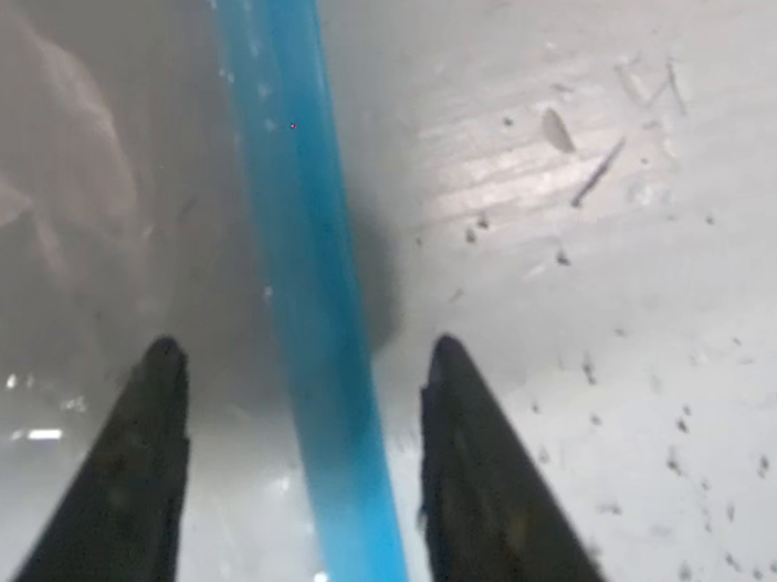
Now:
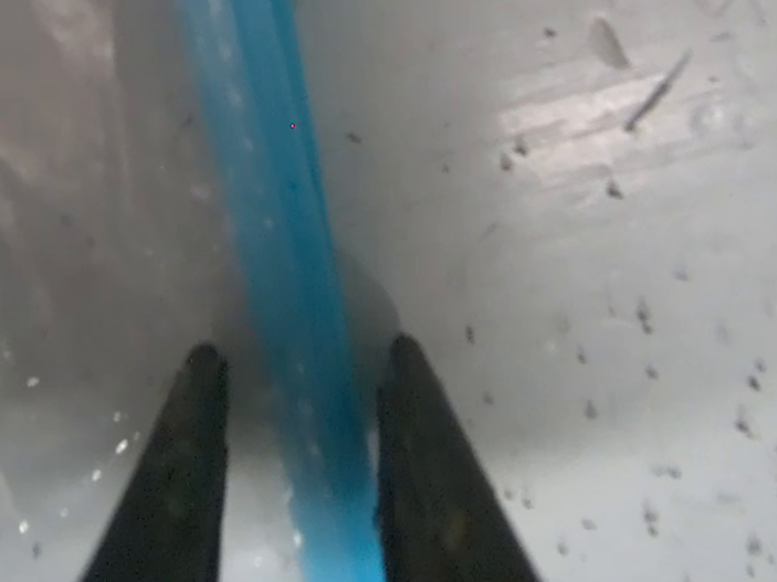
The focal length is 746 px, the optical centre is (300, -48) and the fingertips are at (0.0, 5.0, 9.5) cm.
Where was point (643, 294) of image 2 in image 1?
[588, 349]
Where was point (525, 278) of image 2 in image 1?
[487, 338]
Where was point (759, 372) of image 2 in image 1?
[687, 416]
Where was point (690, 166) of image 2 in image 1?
[626, 236]
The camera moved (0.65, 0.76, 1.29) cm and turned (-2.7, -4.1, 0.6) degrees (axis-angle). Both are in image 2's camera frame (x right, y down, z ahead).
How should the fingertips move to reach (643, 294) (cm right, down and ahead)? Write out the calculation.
Match in image 1: (588, 349)
Lens distortion: small, but non-square pixels can throw off triangulation
Depth by eye ≈ 9.4 cm
Right of the camera ≈ 4.3 cm
Down from the camera ≈ 4.0 cm
From the fingertips = (right, down, depth) - fingertips = (4.3, 4.0, 9.4) - (0.0, 5.0, 9.5) = (4.3, -1.0, -0.1) cm
Between the fingers? maybe
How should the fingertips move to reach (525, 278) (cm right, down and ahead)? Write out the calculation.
Match in image 1: (487, 338)
Lens distortion: small, but non-square pixels can throw off triangulation
Depth by eye ≈ 9.4 cm
Right of the camera ≈ 2.8 cm
Down from the camera ≈ 3.9 cm
From the fingertips = (right, down, depth) - fingertips = (2.8, 3.9, 9.4) - (0.0, 5.0, 9.5) = (2.8, -1.1, -0.1) cm
Between the fingers? maybe
